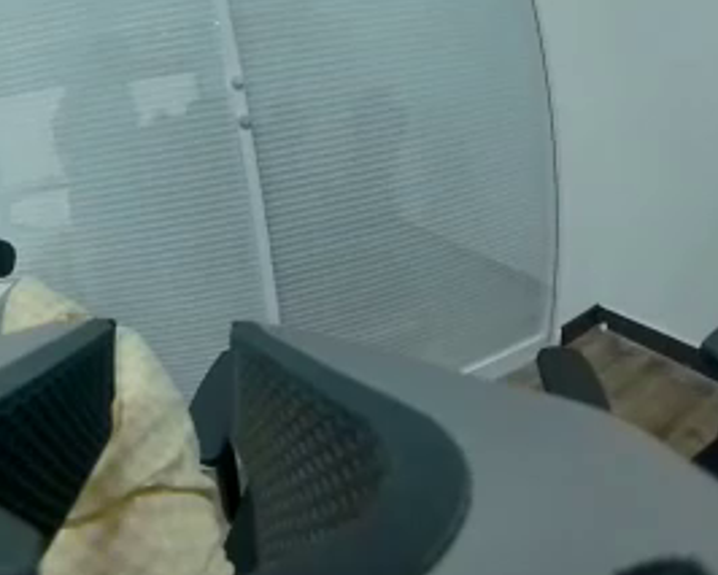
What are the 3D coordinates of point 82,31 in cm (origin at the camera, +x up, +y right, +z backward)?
(62.0, -66.3, -71.1)

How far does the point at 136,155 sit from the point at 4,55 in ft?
1.535

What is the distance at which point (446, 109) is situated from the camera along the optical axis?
4.048 ft

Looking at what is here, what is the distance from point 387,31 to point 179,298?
0.978 m

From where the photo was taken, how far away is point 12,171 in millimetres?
772

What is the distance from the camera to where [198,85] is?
89.9 centimetres

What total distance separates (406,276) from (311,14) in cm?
83.9

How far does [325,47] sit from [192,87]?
15.42 inches

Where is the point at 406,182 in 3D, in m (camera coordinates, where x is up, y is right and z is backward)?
(0.303, 0.150, -1.257)

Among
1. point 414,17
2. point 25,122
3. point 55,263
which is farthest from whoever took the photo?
point 414,17

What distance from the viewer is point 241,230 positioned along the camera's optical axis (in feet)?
3.594

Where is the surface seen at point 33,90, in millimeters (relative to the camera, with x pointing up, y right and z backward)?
(459, -800, -715)

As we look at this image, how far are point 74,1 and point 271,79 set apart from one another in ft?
1.923

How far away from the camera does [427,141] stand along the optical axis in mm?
1242

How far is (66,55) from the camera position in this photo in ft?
2.353

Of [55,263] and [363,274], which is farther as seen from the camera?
[363,274]

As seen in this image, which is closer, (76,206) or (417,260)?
(76,206)

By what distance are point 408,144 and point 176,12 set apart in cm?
77.4

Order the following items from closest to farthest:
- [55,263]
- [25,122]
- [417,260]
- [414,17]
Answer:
1. [25,122]
2. [55,263]
3. [414,17]
4. [417,260]

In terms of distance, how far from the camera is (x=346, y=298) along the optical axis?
1.315m

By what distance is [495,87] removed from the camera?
1.288 meters

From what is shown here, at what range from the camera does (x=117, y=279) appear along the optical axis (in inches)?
39.54
